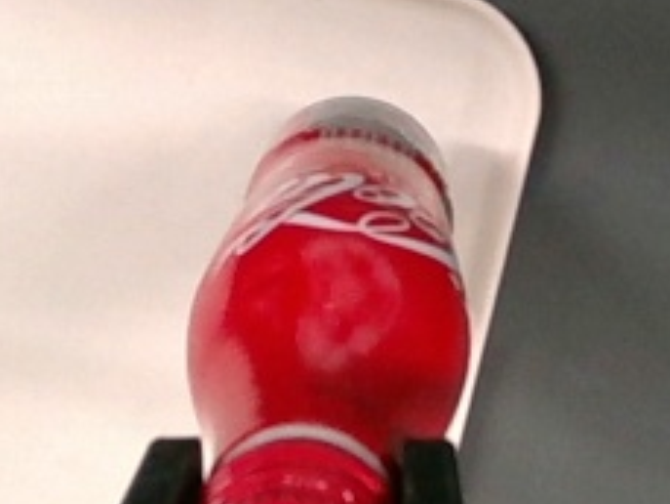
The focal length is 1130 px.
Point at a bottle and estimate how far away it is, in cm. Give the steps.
Position in the image: (326, 335)
Edges: (193, 400), (453, 405)
Apparent size = sqrt((453 - 193)^2 + (405 - 400)^2) = 260 px
Actual size: about 4.2 cm
Distance = focal length * actual size / apparent size = 1130 * 4.2 / 260 = 18.3 cm
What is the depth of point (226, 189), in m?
0.378
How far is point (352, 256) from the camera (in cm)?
18.3
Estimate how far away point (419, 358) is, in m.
0.178
